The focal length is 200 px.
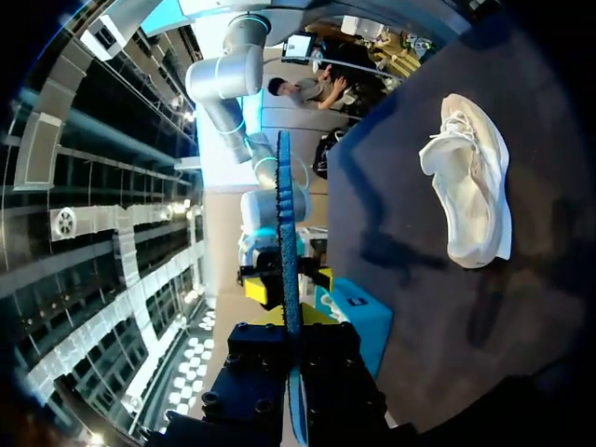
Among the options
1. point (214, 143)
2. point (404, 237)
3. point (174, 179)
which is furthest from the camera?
point (174, 179)

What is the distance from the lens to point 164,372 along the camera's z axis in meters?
3.584

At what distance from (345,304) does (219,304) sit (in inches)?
100.04

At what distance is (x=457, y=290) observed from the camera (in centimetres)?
26.7

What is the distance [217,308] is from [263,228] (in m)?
2.597

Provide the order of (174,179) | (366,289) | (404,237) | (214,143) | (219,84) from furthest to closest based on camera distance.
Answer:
(174,179) > (214,143) > (366,289) > (404,237) > (219,84)

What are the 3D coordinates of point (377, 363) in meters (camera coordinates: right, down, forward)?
(0.259, 0.432, 0.480)

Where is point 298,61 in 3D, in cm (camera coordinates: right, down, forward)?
(2.7, -214.3, 187.1)

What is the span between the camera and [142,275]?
13.623ft

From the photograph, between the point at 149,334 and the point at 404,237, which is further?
the point at 149,334

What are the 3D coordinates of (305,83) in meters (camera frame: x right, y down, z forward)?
(0.099, -1.500, 1.640)

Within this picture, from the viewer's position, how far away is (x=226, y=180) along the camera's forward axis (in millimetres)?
2050

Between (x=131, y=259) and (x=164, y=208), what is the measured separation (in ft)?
7.328

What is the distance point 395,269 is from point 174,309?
7.261m

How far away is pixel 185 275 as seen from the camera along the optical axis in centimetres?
641.2

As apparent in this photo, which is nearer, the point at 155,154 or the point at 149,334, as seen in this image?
the point at 149,334

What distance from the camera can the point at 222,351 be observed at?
2.032 meters

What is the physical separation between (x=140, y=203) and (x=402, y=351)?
625.5cm

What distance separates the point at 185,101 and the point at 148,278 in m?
5.950

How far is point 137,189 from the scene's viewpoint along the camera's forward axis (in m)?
4.179

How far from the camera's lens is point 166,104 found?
4374 mm

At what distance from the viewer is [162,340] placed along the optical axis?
14.179 ft

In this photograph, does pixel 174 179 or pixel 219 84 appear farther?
pixel 174 179
